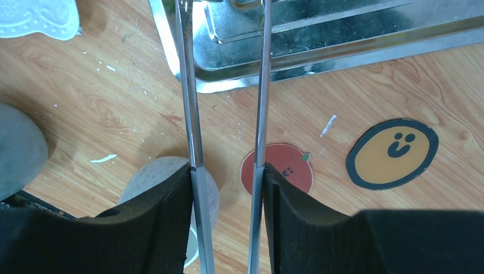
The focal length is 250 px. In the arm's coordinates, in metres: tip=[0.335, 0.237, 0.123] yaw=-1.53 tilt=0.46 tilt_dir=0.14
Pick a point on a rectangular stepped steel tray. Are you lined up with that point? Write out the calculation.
Rectangular stepped steel tray: pixel (335, 34)
Spot straight below the gripper: (239, 112)
Offset right in the picture ≈ 0.083 m
Offset up in the picture ≈ 0.074 m
Picture right, in the arm's axes = (cos(yaw), sin(yaw)) = (cos(-1.53), sin(-1.53)) = (0.041, -0.999)
Picture up, in the arm's axes = (-sin(yaw), cos(yaw)) = (0.999, 0.041)
Move = offset right * picture right + offset up * picture up = 0.083 * (0.041, -0.999) + 0.074 * (0.999, 0.041) = (0.077, -0.080) m
New position = tip + move = (0.335, 0.237) + (0.077, -0.080) = (0.412, 0.157) m
Distance to move = sqrt(0.077^2 + (-0.080)^2) = 0.111 m
Lined up (within 0.02 m)? 0.111 >= 0.02, so no
